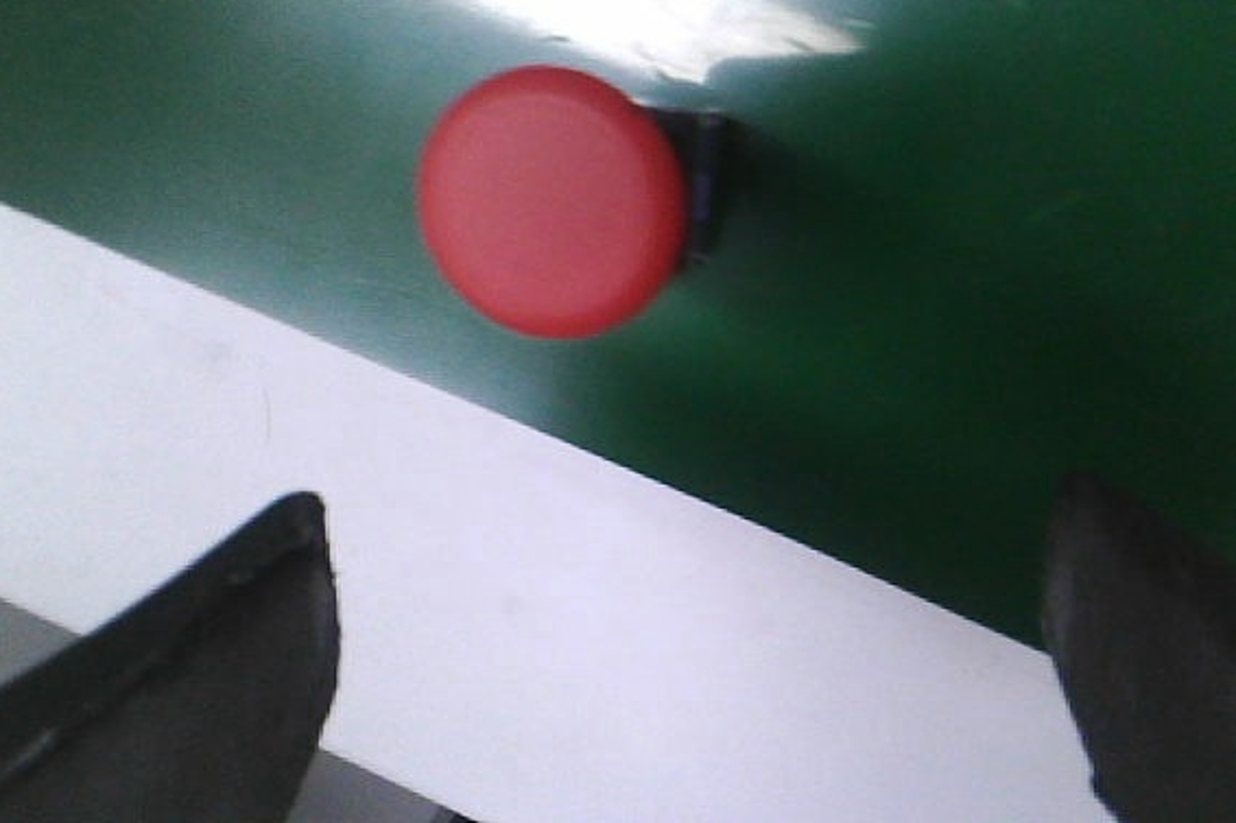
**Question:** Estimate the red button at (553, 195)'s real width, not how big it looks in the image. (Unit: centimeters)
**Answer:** 3.2 centimeters.

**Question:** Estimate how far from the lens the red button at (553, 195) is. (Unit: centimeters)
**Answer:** 12.7 centimeters.

